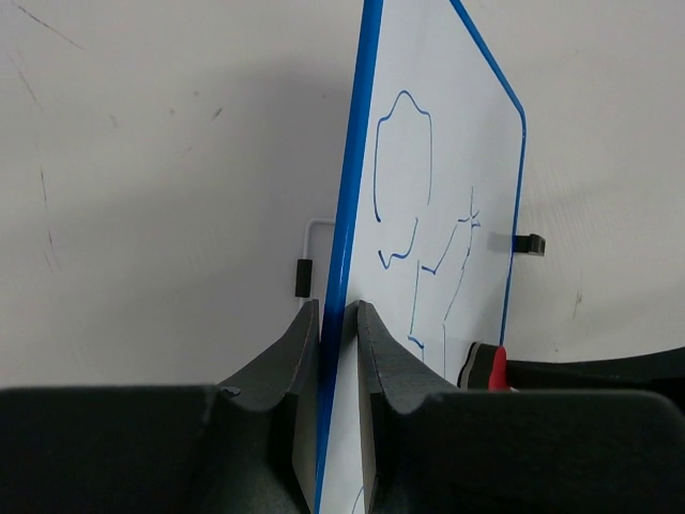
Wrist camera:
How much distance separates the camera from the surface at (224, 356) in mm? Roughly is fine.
287 millimeters
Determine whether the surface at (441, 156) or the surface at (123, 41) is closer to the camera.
the surface at (441, 156)
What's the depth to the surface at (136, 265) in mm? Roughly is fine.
274 millimeters
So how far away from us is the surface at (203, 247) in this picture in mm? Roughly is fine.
283 millimeters
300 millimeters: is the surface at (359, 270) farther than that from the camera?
no
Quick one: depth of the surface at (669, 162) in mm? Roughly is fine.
367 millimeters
